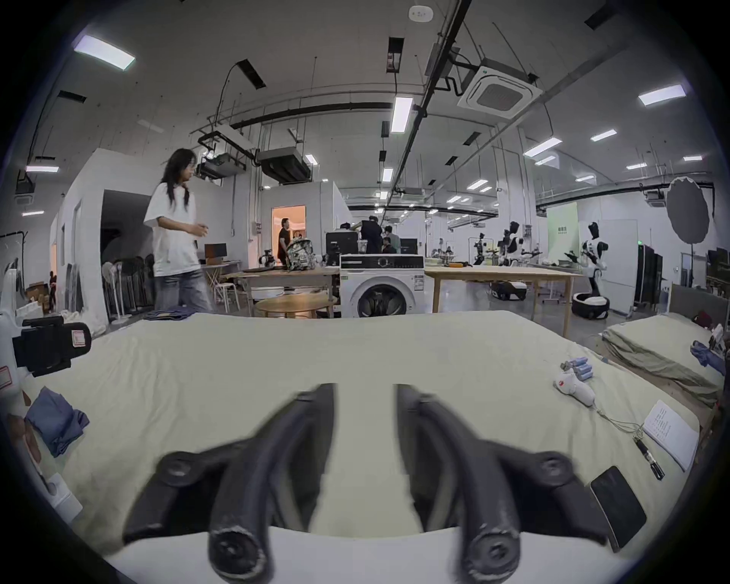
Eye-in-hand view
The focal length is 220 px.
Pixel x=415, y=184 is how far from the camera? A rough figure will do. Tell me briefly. It's roughly 8.4 m from the lens.
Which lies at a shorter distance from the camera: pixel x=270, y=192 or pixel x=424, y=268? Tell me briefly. Pixel x=424, y=268 is in front.
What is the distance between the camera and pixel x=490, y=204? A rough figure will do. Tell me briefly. Somewhere near 7.1 m.
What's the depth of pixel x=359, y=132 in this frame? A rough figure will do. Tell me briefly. Pixel x=359, y=132 sits about 6.2 m away.
